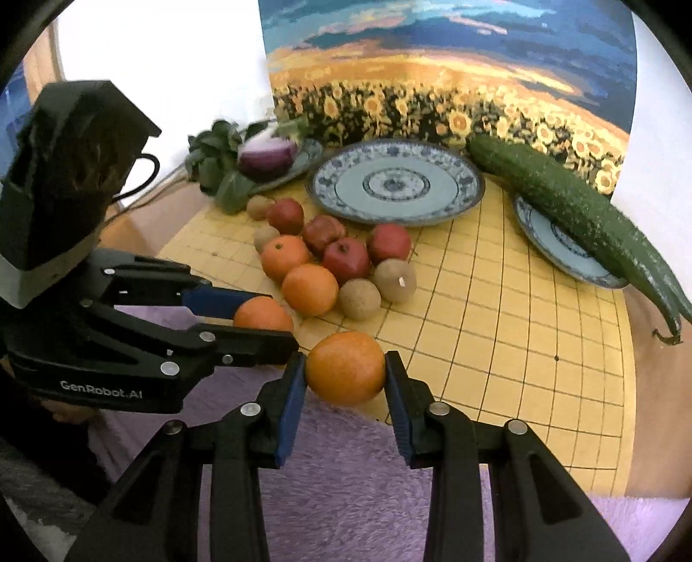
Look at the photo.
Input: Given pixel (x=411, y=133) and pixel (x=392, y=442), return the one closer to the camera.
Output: pixel (x=392, y=442)
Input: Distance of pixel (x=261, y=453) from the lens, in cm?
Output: 6.3
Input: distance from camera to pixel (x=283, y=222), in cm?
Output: 20.9
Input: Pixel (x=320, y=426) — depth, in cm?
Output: 12.1
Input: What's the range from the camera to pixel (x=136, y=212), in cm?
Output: 35.8
